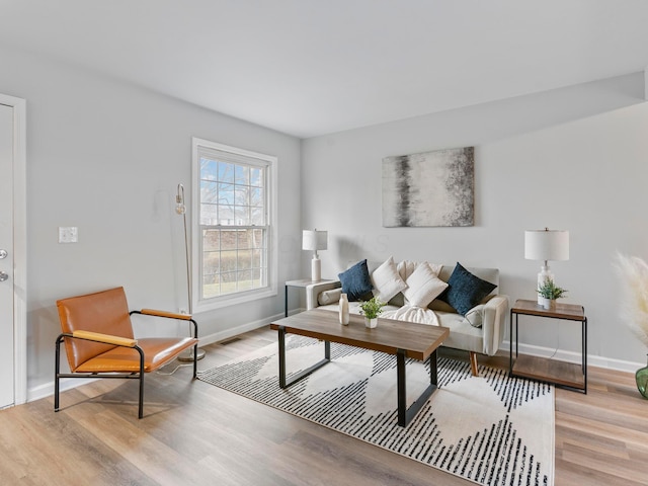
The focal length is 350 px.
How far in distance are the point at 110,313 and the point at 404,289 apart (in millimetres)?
2782

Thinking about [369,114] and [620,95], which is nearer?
[620,95]

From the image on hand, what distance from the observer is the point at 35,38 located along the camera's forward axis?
244 centimetres

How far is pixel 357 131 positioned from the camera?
4.61m

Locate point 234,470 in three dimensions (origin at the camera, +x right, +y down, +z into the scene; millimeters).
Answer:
(-478, 1213, 1876)

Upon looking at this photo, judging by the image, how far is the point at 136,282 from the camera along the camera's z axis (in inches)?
129

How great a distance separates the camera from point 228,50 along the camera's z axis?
2590 mm

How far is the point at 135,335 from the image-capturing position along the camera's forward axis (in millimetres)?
3266

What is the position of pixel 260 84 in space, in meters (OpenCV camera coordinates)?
(-0.58, -1.44, 3.20)

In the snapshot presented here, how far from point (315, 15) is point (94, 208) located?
2336mm

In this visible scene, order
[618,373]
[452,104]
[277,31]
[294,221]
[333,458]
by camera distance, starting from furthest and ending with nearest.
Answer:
1. [294,221]
2. [452,104]
3. [618,373]
4. [277,31]
5. [333,458]

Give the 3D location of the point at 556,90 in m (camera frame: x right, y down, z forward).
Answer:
(2.21, -1.45, 3.34)

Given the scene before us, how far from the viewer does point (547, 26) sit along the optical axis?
2.34 m

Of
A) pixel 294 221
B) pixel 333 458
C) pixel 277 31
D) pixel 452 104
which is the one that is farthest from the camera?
pixel 294 221

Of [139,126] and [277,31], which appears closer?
[277,31]

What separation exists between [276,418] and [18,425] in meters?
1.68

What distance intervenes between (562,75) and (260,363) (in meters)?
3.75

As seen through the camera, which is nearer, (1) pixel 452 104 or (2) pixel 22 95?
(2) pixel 22 95

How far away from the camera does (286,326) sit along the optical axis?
112 inches

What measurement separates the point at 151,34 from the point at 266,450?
2772 mm

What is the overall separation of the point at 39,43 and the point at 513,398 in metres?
4.29

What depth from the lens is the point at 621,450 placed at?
201 cm

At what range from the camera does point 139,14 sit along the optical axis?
7.11 ft
